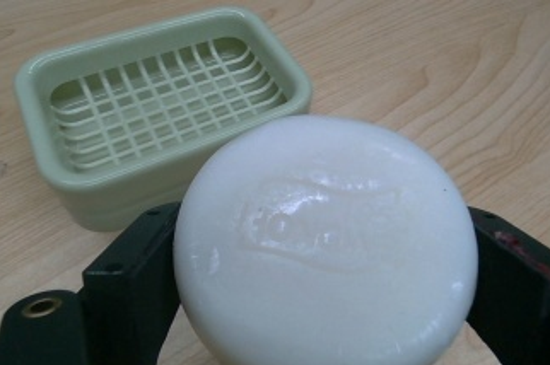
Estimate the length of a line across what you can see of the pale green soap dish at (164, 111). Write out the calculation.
True span ≈ 12.3 cm
Edge pixels: (36, 163), (279, 41)
Span in pixels = √((279 - 36)² + (163 - 41)²) = 272 px
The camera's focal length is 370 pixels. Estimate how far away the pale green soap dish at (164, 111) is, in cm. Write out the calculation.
Distance = focal length × true span / span in pixels = 370 × 12.3 / 272 = 16.7 cm
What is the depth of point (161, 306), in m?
0.08
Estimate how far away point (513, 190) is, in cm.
19.2
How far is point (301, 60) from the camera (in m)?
0.23
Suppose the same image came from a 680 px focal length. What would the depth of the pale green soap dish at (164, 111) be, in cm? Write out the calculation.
Distance = focal length × true span / span in pixels = 680 × 12.3 / 272 = 30.8 cm
